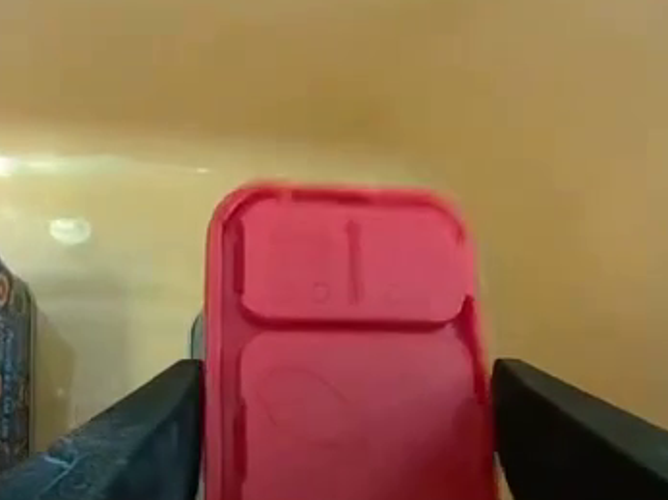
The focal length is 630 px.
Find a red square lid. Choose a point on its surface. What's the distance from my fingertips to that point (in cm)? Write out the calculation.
Where the fingertips would meet: pixel (363, 391), depth ≈ 10.9 cm
Red square lid: pixel (352, 499), depth ≈ 9.2 cm
Ahead = object depth − fingertip depth = 9.2 − 10.9 = -1.7 cm
Right of the fingertips ≈ -0.3 cm
Down from the fingertips ≈ 1.3 cm
Distance = √(ahead² + right² + down²) = √((-1.7)² + (-0.3)² + 1.3²) = 2.2 cm
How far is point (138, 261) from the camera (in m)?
0.18
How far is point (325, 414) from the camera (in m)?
0.10
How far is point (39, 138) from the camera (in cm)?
18.0
